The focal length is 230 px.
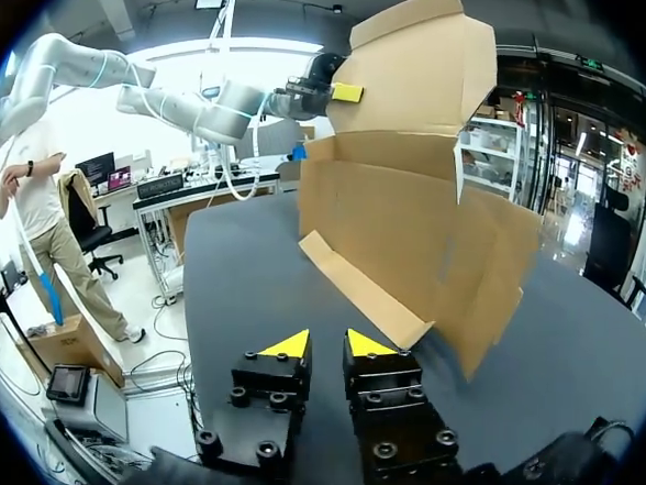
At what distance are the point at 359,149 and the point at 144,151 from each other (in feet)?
10.663

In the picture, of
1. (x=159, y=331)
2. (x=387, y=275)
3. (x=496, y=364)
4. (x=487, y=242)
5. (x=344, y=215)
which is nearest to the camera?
(x=487, y=242)

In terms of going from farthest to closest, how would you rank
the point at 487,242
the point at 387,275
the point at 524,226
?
the point at 387,275, the point at 487,242, the point at 524,226

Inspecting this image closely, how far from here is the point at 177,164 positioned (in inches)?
94.02

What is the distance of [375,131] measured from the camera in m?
0.220

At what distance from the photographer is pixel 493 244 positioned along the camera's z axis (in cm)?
13.4

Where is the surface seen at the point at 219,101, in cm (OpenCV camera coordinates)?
(-22.3, -30.1, 39.2)

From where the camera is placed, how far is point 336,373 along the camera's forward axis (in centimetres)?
18.0

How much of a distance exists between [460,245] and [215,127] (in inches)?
19.14

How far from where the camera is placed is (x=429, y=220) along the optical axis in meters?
0.192

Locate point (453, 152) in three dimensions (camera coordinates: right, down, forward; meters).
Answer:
(0.098, -0.070, 0.146)

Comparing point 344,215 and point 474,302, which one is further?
point 344,215

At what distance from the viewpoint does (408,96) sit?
0.585 feet

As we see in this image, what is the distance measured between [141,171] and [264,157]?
1699 mm

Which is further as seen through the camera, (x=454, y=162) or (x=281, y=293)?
(x=281, y=293)

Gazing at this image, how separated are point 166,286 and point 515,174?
127.80 inches

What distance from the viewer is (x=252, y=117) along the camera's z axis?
0.440 meters

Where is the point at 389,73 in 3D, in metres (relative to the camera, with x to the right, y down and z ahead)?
(0.069, -0.182, 0.192)

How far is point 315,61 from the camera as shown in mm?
286

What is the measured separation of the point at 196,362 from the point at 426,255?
9.75 inches

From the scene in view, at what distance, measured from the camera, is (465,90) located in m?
0.127

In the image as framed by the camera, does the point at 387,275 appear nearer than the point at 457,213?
No

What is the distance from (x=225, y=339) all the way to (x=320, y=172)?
262 millimetres
